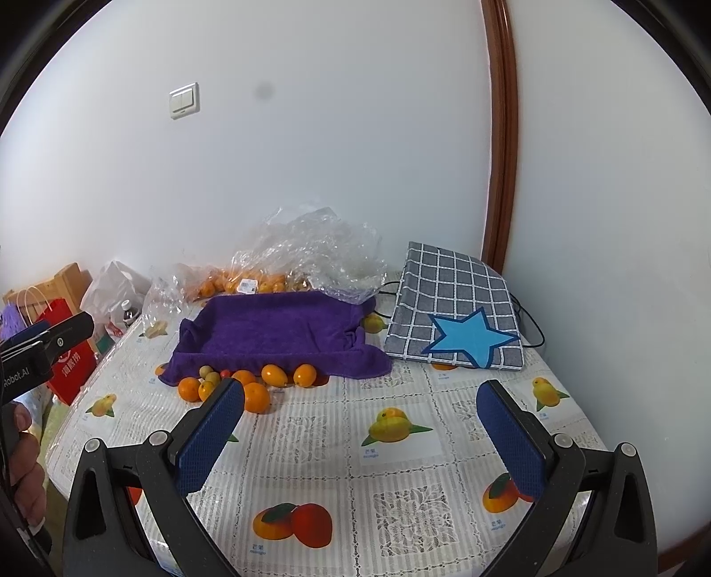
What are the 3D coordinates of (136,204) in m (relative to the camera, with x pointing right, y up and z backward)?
(-0.680, 0.296, -0.580)

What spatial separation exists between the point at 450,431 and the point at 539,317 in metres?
0.399

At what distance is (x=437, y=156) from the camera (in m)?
0.598

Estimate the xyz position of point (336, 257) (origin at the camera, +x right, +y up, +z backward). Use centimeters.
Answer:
(-5.5, 9.9, -60.6)

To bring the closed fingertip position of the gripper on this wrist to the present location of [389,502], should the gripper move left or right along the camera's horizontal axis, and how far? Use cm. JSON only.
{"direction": "right", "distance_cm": 2.9}

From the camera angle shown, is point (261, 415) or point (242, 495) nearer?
point (242, 495)

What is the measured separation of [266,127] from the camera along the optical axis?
20.95 inches

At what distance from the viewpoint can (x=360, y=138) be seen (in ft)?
1.865

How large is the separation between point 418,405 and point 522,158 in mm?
607

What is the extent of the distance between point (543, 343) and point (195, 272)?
0.859 m

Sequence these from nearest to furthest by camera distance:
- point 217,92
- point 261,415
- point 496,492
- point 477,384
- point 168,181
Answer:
1. point 496,492
2. point 261,415
3. point 477,384
4. point 217,92
5. point 168,181

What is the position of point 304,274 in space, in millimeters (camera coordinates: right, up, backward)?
(-130, 63, -626)

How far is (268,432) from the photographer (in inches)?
12.32

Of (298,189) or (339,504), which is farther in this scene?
(298,189)

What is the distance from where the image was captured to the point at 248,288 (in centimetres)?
62.8

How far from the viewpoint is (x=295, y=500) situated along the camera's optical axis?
233mm

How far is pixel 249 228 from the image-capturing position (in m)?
0.665

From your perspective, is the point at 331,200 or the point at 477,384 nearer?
the point at 477,384

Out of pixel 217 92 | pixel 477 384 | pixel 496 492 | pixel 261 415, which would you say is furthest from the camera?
pixel 217 92

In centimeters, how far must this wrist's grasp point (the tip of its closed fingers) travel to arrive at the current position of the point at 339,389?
27.5

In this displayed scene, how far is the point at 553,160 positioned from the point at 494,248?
319 mm

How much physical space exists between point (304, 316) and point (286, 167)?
36.6cm

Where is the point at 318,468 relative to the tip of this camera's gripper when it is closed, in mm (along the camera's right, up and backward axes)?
(-50, -154, -140)

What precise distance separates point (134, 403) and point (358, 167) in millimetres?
686

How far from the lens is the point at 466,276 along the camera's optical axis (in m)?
0.569

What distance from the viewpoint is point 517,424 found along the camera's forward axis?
73mm

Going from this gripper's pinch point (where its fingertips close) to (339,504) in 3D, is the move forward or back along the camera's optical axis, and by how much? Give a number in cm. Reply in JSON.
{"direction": "forward", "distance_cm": 10.2}
